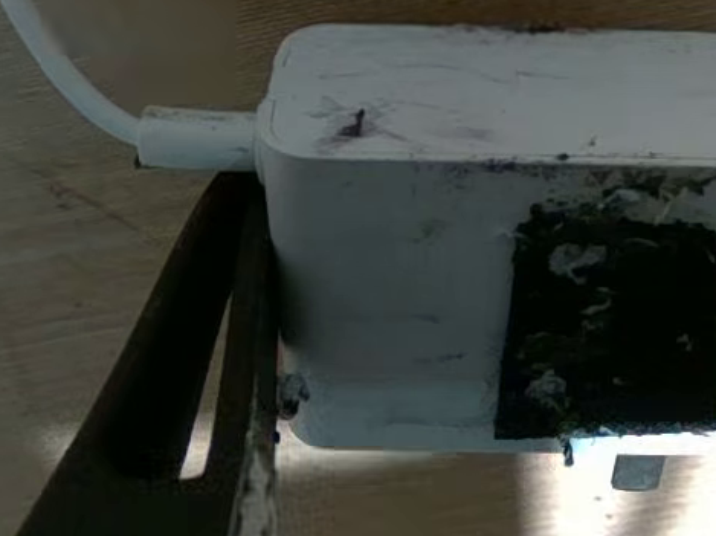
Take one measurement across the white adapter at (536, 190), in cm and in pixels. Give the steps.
Physical size ≈ 4.8 cm
Endpoints: (532, 449), (540, 30)
Size in the image = √((540 − 532)² + (449 − 30)²) = 419 px
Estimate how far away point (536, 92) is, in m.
0.105
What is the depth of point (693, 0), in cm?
13.3
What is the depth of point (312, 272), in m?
0.105
